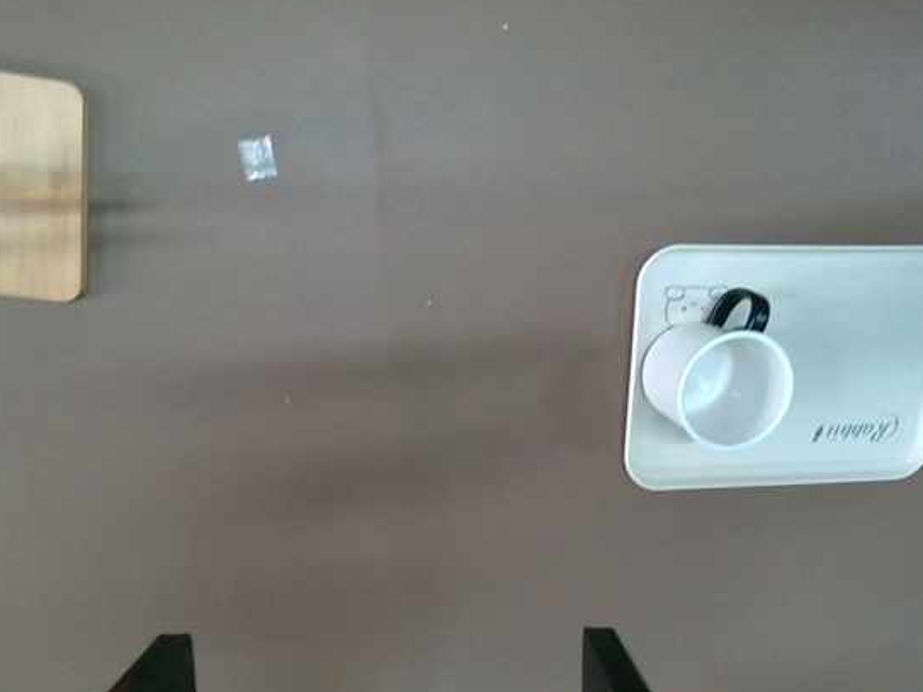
**Question:** Before I do anything, I need to know how wide the mug is. Answer in centimeters. A rough figure will do. Format: JSON
**Answer:** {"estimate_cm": 10}

**Question:** Kindly provide the distance between the black loop handle at x=724, y=305 and the mug at x=721, y=381. Answer in centimeters. A rough figure will do. Format: JSON
**Answer:** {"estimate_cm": 8}

